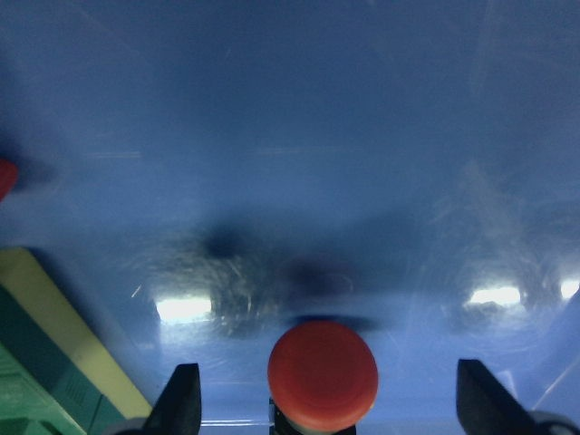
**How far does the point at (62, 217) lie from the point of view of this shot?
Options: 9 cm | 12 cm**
12 cm

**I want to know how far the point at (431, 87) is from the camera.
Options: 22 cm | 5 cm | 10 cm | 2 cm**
10 cm

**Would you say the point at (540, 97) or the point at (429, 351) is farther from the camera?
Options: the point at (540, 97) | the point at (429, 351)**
the point at (429, 351)

